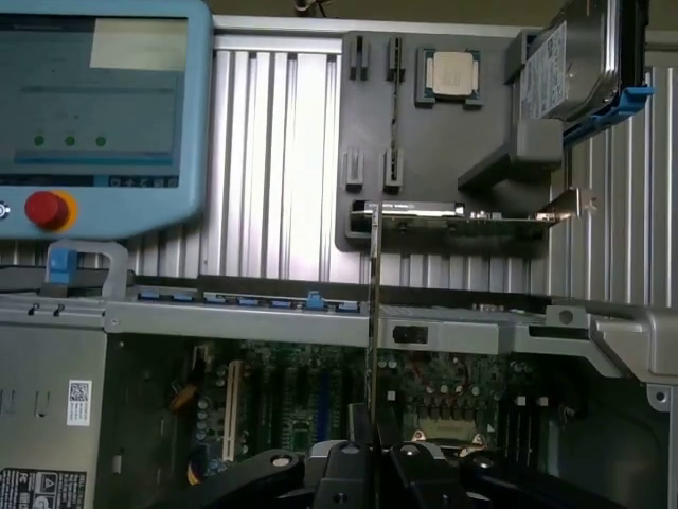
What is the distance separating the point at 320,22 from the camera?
41.8 cm

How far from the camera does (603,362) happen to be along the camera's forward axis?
24.9cm

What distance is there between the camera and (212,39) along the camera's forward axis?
0.395m

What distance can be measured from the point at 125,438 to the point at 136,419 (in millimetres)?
15

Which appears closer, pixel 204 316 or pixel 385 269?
pixel 204 316

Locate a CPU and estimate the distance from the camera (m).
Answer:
[451, 75], 0.394 m

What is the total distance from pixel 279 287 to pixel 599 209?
32.6 centimetres

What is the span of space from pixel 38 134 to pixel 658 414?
0.525 meters

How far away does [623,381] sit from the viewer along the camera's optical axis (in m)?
0.281

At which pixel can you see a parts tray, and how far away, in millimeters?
(424, 224), 341 millimeters

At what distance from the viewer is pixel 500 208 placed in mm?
405

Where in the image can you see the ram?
[372, 306]

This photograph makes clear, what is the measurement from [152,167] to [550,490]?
38.0 cm

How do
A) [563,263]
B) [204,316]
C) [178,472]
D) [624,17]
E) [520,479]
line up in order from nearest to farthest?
[520,479]
[204,316]
[624,17]
[178,472]
[563,263]

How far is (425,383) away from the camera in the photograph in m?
0.383

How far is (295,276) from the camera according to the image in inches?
15.97

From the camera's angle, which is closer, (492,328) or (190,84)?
(492,328)

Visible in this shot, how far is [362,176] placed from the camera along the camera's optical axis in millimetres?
404

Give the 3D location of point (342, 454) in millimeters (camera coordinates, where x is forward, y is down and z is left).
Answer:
(107, 50, -1)

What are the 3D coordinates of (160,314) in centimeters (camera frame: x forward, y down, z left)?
(23.4, 3.1, 10.0)

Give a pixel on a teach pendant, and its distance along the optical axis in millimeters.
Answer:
[95,106], 379 millimeters
